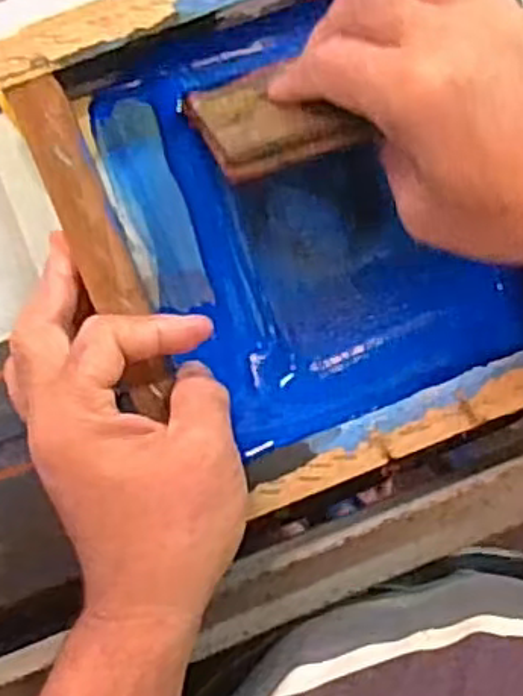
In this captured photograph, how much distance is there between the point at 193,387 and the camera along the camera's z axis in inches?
15.43

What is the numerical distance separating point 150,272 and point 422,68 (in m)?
0.182

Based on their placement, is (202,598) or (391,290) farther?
(391,290)

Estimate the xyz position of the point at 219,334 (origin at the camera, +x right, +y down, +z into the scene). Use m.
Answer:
(-0.021, -0.007, 0.447)

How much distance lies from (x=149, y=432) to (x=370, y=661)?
0.458 feet

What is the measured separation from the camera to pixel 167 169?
1.476 feet

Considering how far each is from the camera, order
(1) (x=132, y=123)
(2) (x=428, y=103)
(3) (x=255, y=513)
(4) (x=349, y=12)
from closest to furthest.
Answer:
(2) (x=428, y=103) → (4) (x=349, y=12) → (3) (x=255, y=513) → (1) (x=132, y=123)

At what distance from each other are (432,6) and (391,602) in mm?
289

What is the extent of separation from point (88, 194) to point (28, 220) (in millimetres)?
54

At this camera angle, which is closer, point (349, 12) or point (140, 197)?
point (349, 12)

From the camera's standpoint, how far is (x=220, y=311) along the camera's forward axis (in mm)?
449

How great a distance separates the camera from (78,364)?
36.4 centimetres

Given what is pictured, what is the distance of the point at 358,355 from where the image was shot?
451 millimetres

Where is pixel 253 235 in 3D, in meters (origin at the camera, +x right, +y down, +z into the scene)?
(-0.004, -0.058, 0.453)

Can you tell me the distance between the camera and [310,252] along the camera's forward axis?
0.455 metres

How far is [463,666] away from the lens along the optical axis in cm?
35.9

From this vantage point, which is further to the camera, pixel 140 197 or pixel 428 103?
pixel 140 197

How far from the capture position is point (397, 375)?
452 mm

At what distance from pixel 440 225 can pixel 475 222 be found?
1.5 cm

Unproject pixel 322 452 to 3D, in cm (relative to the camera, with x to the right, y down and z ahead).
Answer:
(2.8, 4.9, 40.7)

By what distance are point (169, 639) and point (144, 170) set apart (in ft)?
0.749

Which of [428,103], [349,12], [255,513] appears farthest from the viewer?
[255,513]

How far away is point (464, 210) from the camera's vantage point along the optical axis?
0.339 meters
